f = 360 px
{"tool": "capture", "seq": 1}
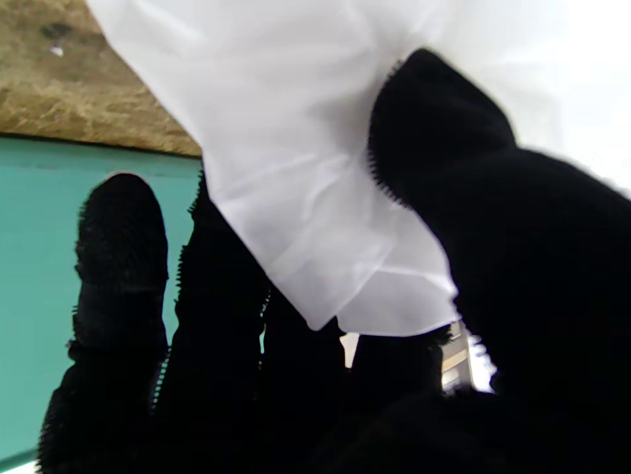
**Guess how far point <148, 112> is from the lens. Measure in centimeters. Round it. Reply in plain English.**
Around 17 cm.

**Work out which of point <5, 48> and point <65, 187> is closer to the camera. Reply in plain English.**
Looks like point <5, 48>.

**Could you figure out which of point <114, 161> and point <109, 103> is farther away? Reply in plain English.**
Point <114, 161>, I'd say.

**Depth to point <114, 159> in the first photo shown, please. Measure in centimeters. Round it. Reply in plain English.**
Approximately 19 cm.

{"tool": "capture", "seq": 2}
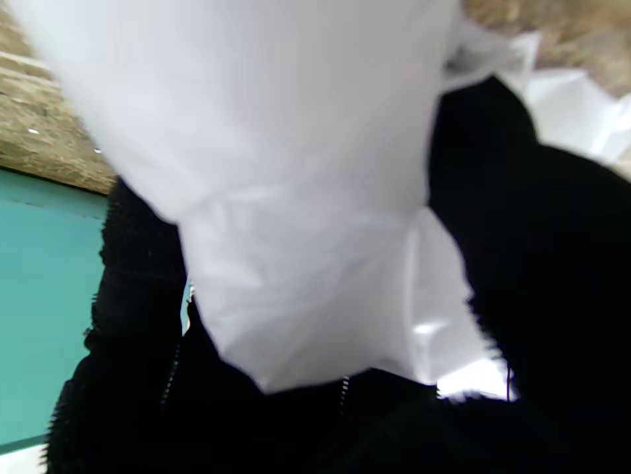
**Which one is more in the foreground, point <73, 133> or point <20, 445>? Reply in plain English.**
Point <73, 133> is nearer the lens.

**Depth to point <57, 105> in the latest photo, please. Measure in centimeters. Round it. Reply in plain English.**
Close to 11 cm.

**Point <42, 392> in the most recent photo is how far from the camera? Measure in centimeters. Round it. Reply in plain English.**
Close to 19 cm.

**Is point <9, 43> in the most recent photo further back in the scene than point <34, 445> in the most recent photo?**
no

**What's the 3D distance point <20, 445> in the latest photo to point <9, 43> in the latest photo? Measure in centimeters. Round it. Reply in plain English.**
Around 20 cm, point to point.

